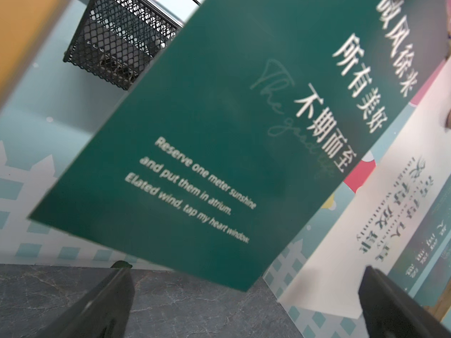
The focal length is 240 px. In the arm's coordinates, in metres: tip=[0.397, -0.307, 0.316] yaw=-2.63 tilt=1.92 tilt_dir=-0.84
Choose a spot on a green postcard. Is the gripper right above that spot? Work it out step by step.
Green postcard: at (231, 106)
Spot straight below the gripper: (243, 282)
Gap right in the image ≈ -0.036 m
Gap up in the image ≈ -0.009 m (measured parallel to the ground, though from here the point appears above the landing spot)
Image right, in the arm's axes = (cos(yaw), sin(yaw)) = (cos(-2.63), sin(-2.63)) = (-0.872, -0.490)
Image up, in the arm's axes = (-sin(yaw), cos(yaw)) = (0.490, -0.872)
Move = gap right · image right + gap up · image up = -0.036 · (-0.872, -0.490) + (-0.009) · (0.490, -0.872) = (0.027, 0.025) m
Target = tip + move = (0.397, -0.307) + (0.027, 0.025) = (0.424, -0.282) m
Length of the move = √(0.027² + 0.025²) = 0.037 m
Lined up (within 0.02 m)? 0.037 ≥ 0.02, so no
